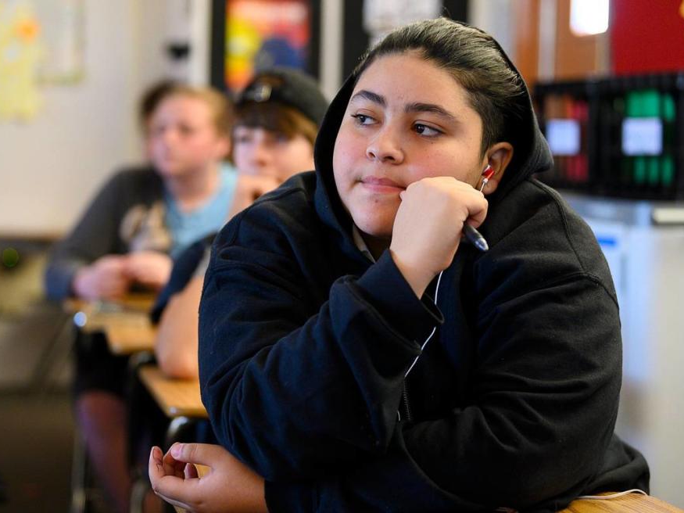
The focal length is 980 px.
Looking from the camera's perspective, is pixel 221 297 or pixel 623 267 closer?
pixel 221 297

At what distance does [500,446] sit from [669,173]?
150cm

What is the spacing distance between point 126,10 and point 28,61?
0.62 meters

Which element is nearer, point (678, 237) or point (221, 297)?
point (221, 297)

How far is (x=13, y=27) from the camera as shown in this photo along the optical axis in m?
5.45

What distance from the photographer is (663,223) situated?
92.4 inches

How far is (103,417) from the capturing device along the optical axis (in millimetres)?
3019

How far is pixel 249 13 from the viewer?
526 cm

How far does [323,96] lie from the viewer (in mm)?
2426

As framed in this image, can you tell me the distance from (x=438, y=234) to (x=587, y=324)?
24 cm

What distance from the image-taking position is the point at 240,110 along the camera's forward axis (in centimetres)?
243

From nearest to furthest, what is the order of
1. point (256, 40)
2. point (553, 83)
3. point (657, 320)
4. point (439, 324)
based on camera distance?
1. point (439, 324)
2. point (657, 320)
3. point (553, 83)
4. point (256, 40)

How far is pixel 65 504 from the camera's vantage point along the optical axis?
3586 millimetres

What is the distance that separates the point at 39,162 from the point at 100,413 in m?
2.88

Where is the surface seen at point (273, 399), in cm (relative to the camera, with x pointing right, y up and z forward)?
(-8, -16, 112)

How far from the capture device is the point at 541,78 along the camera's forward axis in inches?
184

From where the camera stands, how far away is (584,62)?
429cm

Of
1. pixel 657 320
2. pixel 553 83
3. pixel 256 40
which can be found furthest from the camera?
pixel 256 40

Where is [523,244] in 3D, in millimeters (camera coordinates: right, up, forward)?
(233, 16, 1253)

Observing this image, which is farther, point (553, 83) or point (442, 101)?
point (553, 83)

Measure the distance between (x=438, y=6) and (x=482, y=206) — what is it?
14.6 ft

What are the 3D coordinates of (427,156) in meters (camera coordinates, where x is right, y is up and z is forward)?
(0.11, 0.12, 1.22)

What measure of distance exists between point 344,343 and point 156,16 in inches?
188
